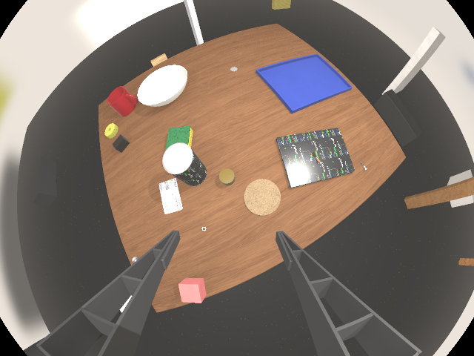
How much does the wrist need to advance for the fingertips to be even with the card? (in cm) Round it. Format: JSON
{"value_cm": 30}
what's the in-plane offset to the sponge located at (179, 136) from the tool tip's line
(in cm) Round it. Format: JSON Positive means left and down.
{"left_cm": 14, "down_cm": -8}
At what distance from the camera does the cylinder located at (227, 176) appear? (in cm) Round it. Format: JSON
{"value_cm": 40}
